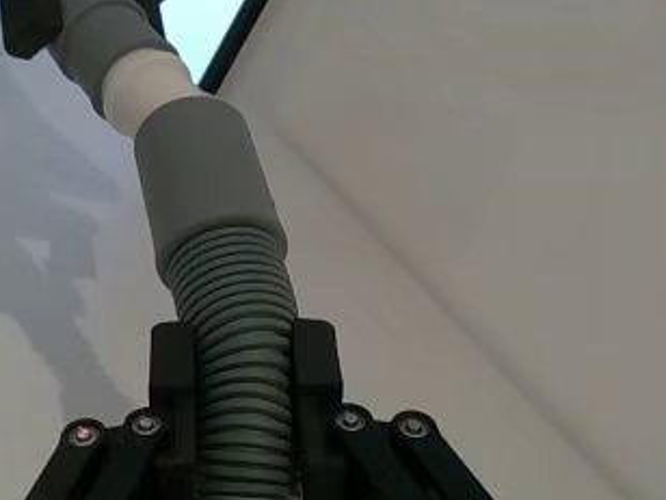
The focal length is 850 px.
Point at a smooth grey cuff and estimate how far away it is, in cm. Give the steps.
Location: (202, 180)
Opposite edges: (144, 194), (263, 170)
Size in the image = sqrt((263 - 144)^2 + (194 - 170)^2) = 121 px
Physical size: about 2.9 cm
Distance from the camera = focal length * physical size / size in the image = 850 * 2.9 / 121 = 20.4 cm
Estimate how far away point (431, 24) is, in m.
0.863
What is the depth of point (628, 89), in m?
0.673
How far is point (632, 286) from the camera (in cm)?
63.7
